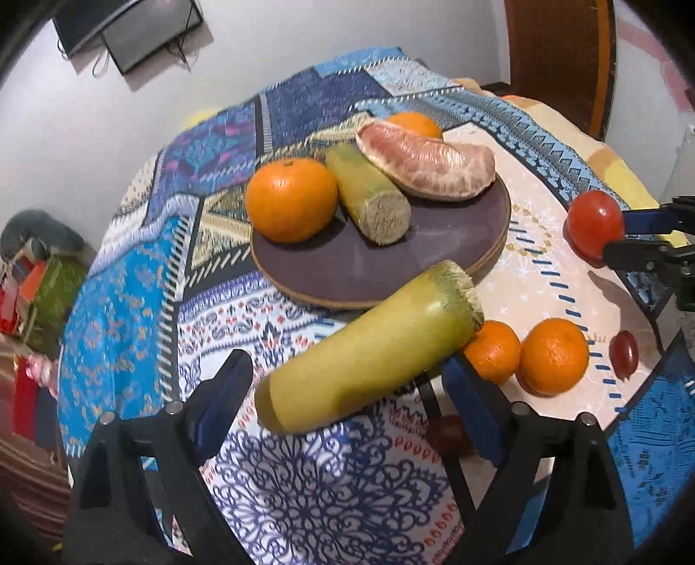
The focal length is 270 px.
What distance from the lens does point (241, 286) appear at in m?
0.187

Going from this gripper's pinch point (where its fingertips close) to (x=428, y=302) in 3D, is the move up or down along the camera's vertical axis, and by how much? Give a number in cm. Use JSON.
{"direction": "up", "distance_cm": 2.7}

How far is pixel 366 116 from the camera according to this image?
0.990ft

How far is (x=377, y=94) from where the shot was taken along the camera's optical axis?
33.5cm

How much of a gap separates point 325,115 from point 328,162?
188mm

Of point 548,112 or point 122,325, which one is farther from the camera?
point 548,112

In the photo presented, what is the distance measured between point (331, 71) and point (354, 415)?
0.541 metres

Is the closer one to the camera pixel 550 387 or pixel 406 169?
pixel 550 387

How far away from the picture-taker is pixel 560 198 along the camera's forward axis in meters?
0.163

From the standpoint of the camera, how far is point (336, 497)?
3.92 inches

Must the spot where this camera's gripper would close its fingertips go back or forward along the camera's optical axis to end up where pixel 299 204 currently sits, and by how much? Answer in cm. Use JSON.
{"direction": "forward", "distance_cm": 3.0}

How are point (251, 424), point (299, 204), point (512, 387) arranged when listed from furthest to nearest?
point (299, 204) → point (251, 424) → point (512, 387)

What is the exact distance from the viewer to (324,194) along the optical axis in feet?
0.552

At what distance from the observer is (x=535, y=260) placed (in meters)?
0.143

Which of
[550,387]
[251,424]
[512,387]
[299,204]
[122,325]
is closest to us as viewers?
[550,387]

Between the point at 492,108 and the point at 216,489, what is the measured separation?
0.451 meters

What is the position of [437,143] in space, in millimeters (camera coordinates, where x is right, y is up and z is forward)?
(63, 97, 164)

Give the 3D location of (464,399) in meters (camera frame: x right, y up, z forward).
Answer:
(0.041, -0.042, 0.082)

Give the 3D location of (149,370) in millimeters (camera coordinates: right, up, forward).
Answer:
(-164, -74, 166)

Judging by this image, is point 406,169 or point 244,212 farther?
point 244,212

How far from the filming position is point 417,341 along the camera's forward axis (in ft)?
0.316

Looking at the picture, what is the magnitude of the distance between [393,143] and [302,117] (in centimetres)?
25.8

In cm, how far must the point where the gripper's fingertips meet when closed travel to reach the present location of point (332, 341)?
2.1

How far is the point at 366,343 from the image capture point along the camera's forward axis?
0.339 feet

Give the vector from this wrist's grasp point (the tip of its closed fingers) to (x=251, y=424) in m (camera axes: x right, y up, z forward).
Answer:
(-0.057, -0.050, 0.002)

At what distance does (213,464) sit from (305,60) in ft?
4.594

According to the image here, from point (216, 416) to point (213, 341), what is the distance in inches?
4.24
